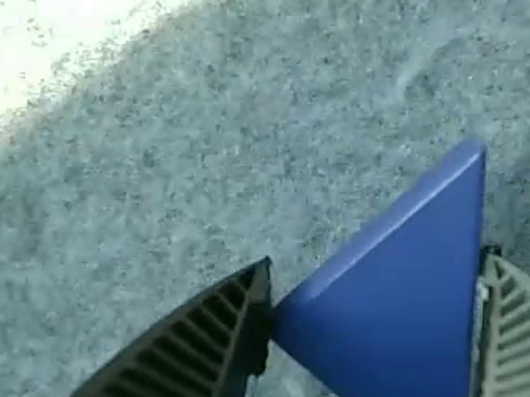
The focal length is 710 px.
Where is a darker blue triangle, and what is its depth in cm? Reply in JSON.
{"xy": [401, 317], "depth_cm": 12.3}
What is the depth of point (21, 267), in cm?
16.9
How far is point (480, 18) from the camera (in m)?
0.142
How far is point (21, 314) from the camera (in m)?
0.174
